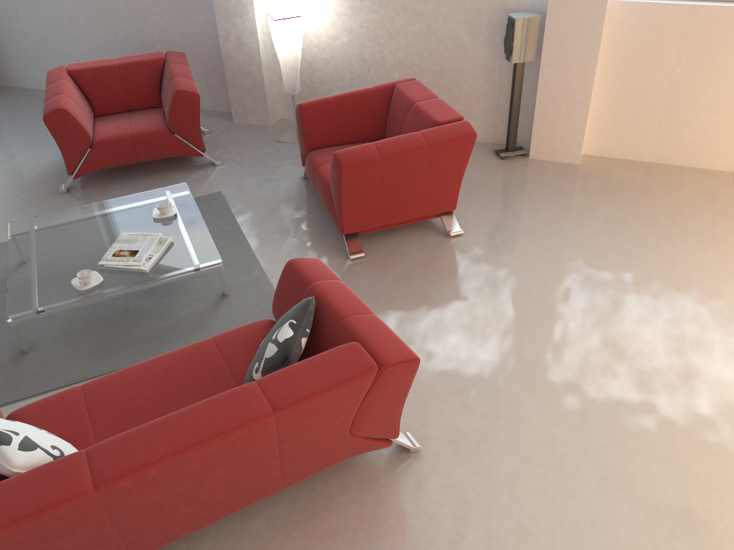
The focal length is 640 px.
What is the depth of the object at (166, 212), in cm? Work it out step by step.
Edges: (152, 211), (176, 211)
Actual size ≈ 15.7 cm
Apparent size = 176 − 152 = 24 px
Distance = focal length × actual size ÷ apparent size = 640 × 15.7 ÷ 24 = 418.7 cm
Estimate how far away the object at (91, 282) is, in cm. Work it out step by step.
Edges: (71, 280), (103, 280)
Actual size ≈ 17.7 cm
Apparent size = 103 − 71 = 32 px
Distance = focal length × actual size ÷ apparent size = 640 × 17.7 ÷ 32 = 354.0 cm
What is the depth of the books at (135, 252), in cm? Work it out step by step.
Edges: (98, 266), (172, 239)
Actual size ≈ 47.0 cm
Apparent size = √((172 − 98)² + (266 − 239)²) = 79 px
Distance = focal length × actual size ÷ apparent size = 640 × 47.0 ÷ 79 = 380.8 cm
